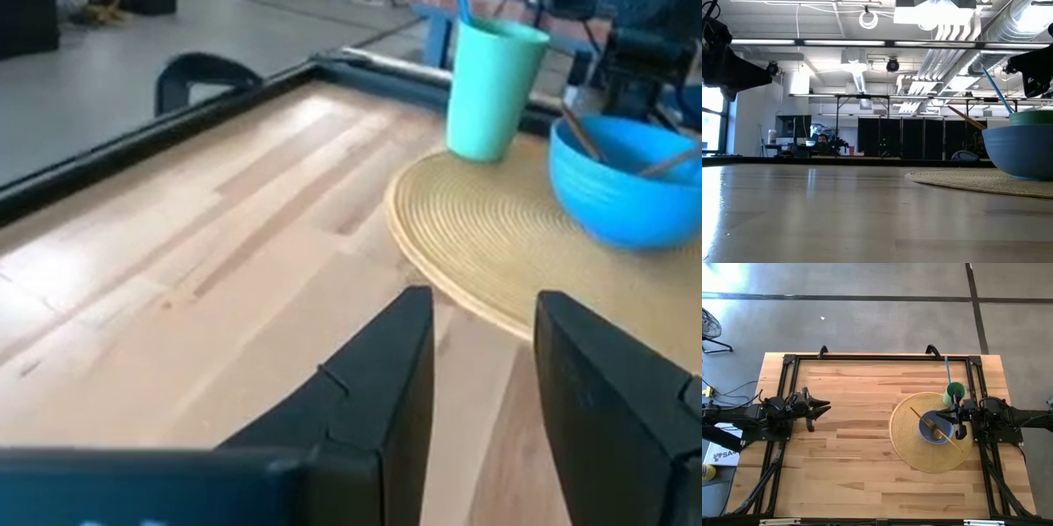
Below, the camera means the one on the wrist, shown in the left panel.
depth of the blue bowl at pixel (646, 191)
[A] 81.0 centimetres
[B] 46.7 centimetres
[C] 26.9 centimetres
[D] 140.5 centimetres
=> [B]
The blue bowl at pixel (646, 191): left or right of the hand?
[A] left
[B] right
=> [B]
